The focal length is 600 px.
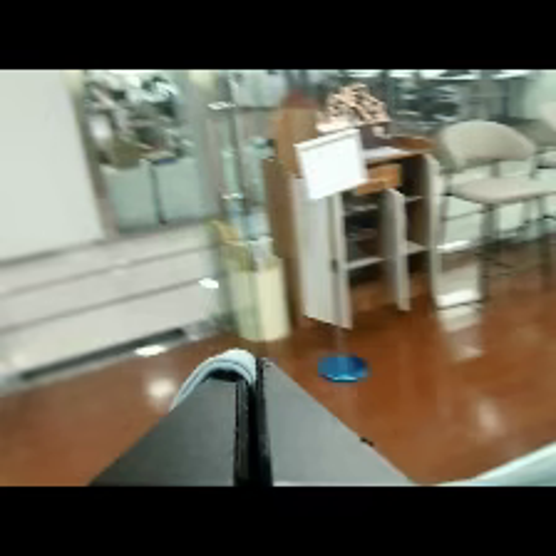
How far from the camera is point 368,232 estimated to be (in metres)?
3.042
